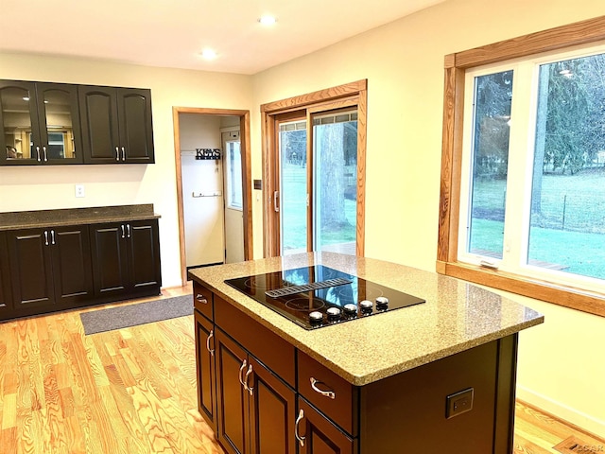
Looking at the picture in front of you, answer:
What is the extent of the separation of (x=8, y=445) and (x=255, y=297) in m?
1.66

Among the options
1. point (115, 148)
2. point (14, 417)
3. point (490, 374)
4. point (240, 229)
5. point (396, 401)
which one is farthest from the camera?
point (240, 229)

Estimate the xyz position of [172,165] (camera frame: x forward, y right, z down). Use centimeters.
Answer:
(507, -148, -70)

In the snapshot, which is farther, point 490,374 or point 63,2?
point 63,2

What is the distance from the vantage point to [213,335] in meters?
2.21

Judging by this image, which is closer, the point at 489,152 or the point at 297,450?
the point at 297,450

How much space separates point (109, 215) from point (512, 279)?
3.95 meters

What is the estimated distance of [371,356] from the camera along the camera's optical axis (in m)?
1.31

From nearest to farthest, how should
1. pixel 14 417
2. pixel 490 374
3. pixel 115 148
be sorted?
1. pixel 490 374
2. pixel 14 417
3. pixel 115 148

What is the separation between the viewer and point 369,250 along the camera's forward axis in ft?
12.5

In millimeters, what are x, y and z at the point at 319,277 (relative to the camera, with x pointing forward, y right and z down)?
(2195, 86, 248)

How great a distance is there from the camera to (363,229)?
152 inches

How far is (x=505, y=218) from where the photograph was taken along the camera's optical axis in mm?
2787

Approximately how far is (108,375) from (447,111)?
9.64ft

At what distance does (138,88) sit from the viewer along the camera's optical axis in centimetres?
466

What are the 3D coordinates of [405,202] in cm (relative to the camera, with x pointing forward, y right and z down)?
(340, 78, -18)

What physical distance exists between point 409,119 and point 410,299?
6.05 feet

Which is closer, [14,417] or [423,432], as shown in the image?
[423,432]

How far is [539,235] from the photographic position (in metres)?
2.66

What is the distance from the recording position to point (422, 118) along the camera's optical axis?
3.18 meters

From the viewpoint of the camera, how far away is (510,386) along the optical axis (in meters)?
1.69

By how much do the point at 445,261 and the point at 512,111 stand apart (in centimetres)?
106

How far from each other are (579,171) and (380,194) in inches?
58.2
